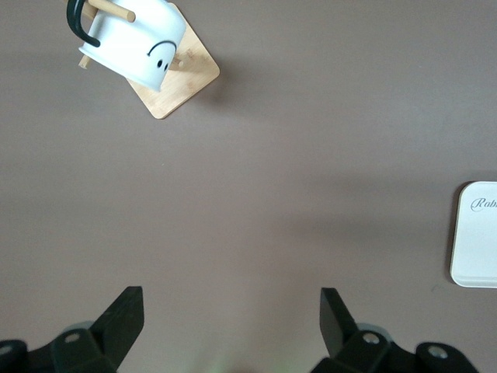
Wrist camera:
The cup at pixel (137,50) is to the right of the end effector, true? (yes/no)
no
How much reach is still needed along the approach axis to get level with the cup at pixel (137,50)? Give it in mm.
roughly 154 millimeters
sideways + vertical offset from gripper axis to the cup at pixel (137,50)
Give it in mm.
105 millimeters to the left / 190 millimeters up
